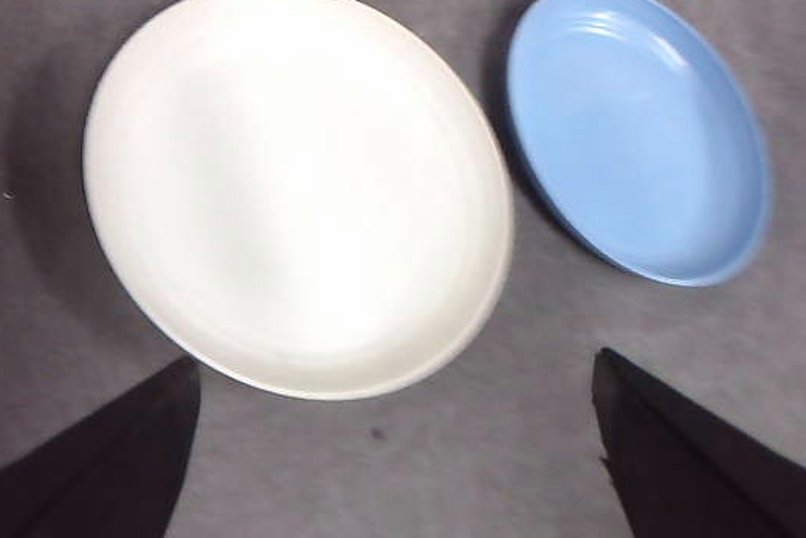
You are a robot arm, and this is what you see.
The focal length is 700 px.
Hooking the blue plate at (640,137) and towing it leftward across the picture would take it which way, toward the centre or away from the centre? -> toward the centre
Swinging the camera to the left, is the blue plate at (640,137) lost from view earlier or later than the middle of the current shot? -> earlier
